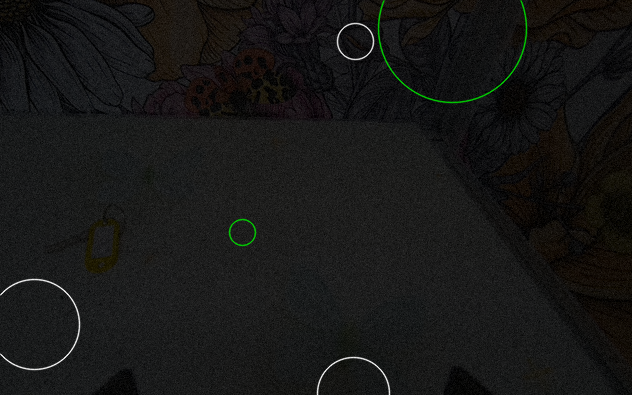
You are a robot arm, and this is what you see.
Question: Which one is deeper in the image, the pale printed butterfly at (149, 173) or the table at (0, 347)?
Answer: The pale printed butterfly.

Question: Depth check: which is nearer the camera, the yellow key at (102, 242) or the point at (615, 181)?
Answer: The yellow key at (102, 242).

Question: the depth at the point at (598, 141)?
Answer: 0.309 m.

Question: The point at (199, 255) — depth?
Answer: 0.242 m.

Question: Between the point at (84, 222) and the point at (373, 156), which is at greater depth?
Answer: The point at (373, 156).

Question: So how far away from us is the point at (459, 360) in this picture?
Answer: 0.211 m.

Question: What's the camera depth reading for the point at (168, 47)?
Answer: 0.379 m.

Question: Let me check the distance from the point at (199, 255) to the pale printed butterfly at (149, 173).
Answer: 0.121 m.

